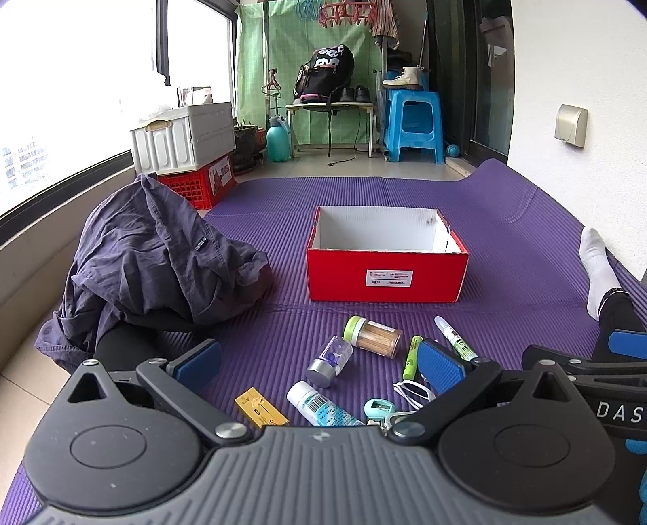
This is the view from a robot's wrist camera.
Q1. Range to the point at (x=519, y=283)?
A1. I'd estimate 22.6 inches.

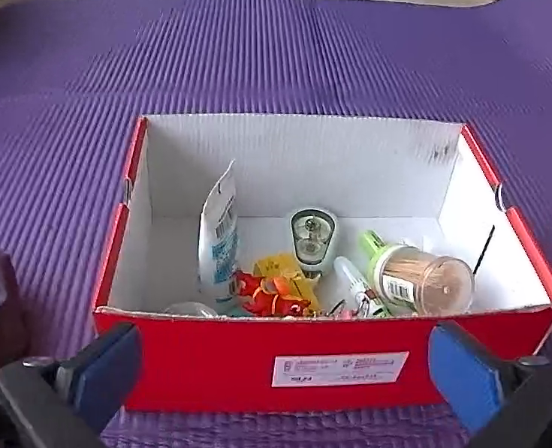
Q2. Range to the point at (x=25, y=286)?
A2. I'd estimate 17.3 inches.

